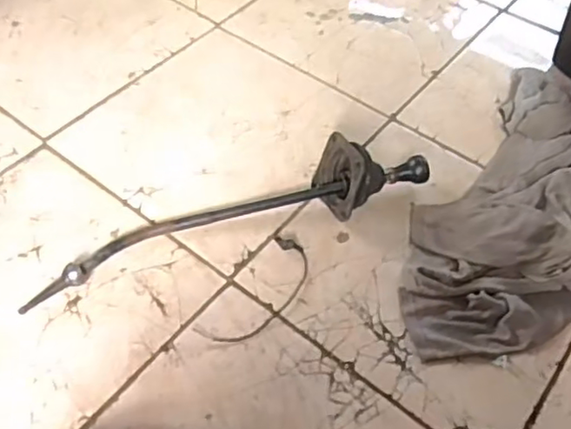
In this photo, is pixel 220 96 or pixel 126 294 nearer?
pixel 126 294

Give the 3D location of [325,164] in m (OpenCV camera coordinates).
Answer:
(0.059, -0.073, 0.894)

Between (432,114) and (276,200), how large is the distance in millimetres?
309

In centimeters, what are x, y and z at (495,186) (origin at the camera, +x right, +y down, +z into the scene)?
(31.1, -4.1, 89.6)

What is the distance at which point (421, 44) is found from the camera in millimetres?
1090

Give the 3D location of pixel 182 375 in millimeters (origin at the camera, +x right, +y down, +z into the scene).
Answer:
(-123, 194, 755)

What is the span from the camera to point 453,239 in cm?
83.8

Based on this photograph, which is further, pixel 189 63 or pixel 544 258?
pixel 189 63

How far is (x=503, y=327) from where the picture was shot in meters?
0.77

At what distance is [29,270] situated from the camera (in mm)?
832

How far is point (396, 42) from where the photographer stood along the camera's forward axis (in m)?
1.09

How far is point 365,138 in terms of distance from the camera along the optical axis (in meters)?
0.97

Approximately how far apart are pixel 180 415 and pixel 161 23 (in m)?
0.70

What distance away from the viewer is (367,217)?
0.89 metres

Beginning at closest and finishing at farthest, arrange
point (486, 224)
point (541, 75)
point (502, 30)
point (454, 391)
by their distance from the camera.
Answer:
point (454, 391), point (486, 224), point (541, 75), point (502, 30)

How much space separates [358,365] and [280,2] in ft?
2.33

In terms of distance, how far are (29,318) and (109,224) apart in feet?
0.53

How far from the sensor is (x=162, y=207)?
0.89 m

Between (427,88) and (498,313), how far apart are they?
42.6cm

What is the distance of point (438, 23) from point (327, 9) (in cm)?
20.9

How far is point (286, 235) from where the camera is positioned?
869mm

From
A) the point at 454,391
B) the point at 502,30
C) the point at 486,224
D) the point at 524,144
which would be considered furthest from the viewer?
the point at 502,30

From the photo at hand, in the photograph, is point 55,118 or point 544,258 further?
point 55,118
